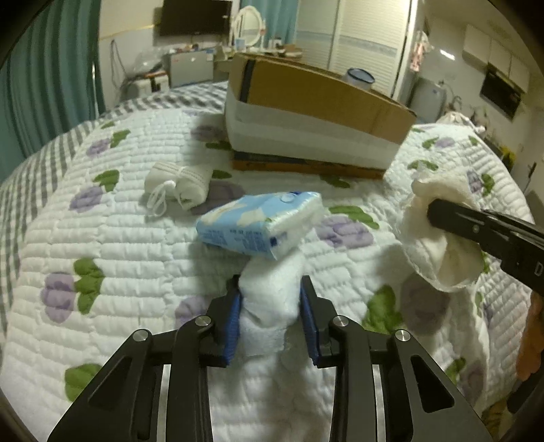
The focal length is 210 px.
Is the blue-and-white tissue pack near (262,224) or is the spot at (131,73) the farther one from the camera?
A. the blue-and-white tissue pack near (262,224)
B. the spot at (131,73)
B. the spot at (131,73)
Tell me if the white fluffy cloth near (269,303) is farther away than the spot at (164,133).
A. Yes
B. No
B. No
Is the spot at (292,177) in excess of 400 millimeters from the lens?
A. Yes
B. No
B. No
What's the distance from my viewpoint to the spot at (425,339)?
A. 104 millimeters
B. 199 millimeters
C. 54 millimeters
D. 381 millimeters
A. 104 millimeters
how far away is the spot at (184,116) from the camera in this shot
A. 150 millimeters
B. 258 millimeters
B. 258 millimeters
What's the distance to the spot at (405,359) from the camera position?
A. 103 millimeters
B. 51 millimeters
B. 51 millimeters
